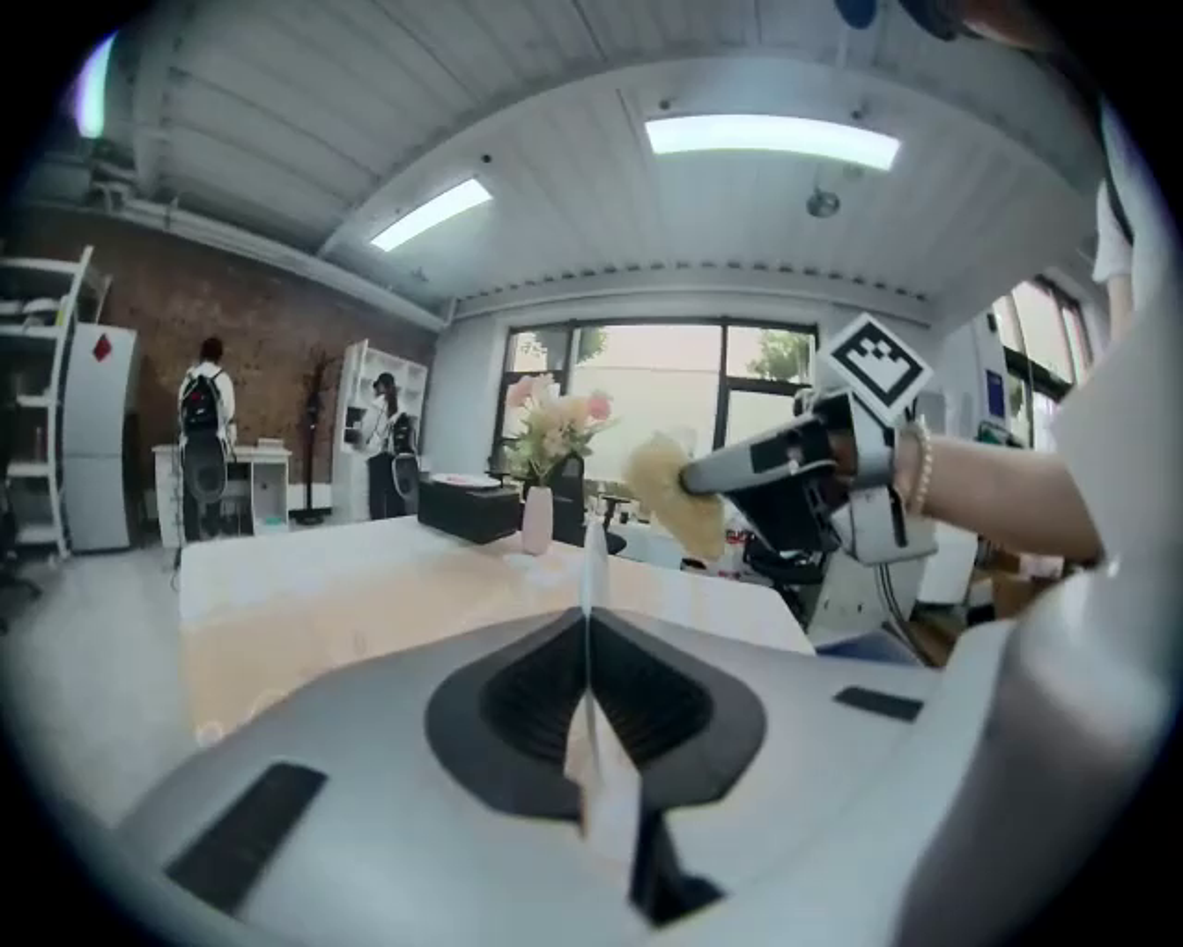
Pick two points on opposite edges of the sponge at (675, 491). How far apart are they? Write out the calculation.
Real span ~ 10.1 cm
Opposite edges: (637, 445), (724, 549)
Apparent span = sqrt((724 - 637)**2 + (549 - 445)**2) = 136 px
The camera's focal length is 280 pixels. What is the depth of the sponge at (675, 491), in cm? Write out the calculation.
Depth = focal length * real span / apparent span = 280 * 10.1 / 136 = 20.8 cm
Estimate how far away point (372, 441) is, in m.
2.587
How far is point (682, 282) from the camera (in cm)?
215.8
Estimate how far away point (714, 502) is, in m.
0.191
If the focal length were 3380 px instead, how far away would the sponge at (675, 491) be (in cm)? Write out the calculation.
Depth = focal length * real span / apparent span = 3380 * 10.1 / 136 = 251.0 cm
